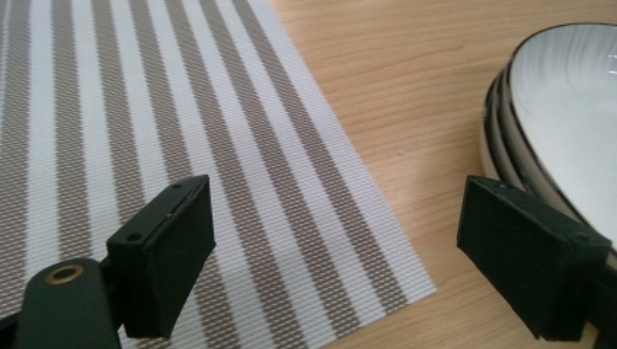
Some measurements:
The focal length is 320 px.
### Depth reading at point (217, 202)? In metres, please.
The camera is separated from point (217, 202) by 0.144m.

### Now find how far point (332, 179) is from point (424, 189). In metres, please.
The vector from point (424, 189) to point (332, 179) has a length of 0.048m.

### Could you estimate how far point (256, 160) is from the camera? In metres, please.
Relative to the camera, point (256, 160) sits at a depth of 0.158m.

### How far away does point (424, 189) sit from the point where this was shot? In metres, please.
From where the picture was taken, point (424, 189) is about 0.163m away.

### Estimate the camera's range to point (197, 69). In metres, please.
Relative to the camera, point (197, 69) sits at a depth of 0.187m.

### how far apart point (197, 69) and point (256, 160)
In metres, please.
A straight line from point (197, 69) to point (256, 160) would be 0.074m long.

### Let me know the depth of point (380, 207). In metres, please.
Looking through the camera, point (380, 207) is about 0.153m away.

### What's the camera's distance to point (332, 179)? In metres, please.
Point (332, 179) is at a depth of 0.158m.

